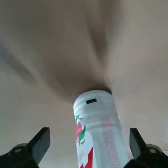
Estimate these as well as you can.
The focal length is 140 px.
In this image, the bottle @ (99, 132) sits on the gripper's right.
